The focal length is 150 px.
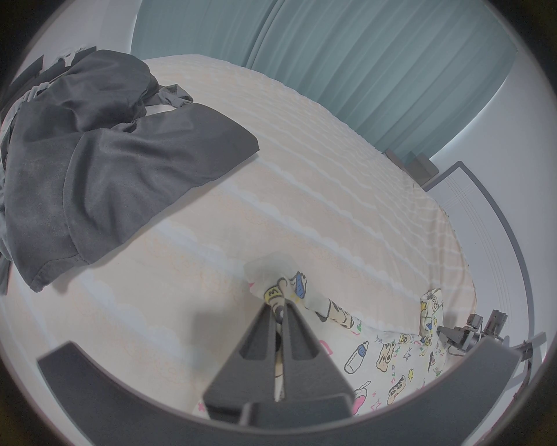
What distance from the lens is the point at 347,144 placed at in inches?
19.39

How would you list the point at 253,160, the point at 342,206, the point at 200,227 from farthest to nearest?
the point at 342,206, the point at 253,160, the point at 200,227

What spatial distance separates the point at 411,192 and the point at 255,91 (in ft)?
2.704

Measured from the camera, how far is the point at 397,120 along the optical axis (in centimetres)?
86.5

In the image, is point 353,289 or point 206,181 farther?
point 353,289

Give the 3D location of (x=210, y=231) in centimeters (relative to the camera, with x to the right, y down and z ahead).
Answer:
(-6.1, 0.7, 13.0)

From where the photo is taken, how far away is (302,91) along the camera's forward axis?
92.6cm

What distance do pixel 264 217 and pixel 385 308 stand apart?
215 millimetres

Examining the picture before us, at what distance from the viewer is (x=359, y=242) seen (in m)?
0.215

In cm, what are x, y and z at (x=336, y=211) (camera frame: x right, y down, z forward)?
(9.2, -1.9, 22.8)

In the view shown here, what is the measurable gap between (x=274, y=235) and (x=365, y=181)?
341mm

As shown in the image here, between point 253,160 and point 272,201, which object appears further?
point 253,160

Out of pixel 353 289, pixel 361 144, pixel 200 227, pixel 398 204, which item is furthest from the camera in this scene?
pixel 361 144

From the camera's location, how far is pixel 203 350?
0.263 feet

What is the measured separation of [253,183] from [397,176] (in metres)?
0.874

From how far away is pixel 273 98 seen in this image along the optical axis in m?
0.428

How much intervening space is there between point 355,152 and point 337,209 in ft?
1.315

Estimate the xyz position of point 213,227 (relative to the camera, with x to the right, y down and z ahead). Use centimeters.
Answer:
(-5.9, 0.4, 13.3)

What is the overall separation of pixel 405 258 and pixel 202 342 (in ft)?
1.257

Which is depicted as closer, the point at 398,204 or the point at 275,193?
the point at 275,193

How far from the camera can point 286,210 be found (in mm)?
182

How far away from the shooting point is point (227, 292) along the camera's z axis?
0.110 metres

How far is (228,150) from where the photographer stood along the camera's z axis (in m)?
0.158
